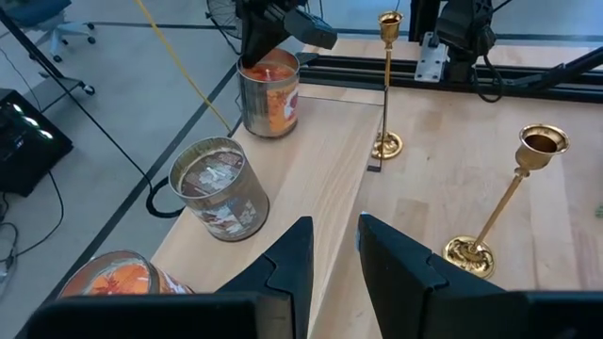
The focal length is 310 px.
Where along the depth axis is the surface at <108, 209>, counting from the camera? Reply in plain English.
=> Roughly 169.0 centimetres.
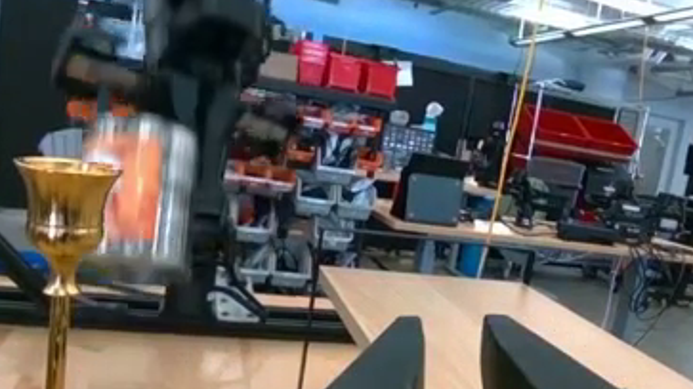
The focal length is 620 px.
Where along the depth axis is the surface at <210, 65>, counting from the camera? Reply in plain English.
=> Roughly 47.5 centimetres.
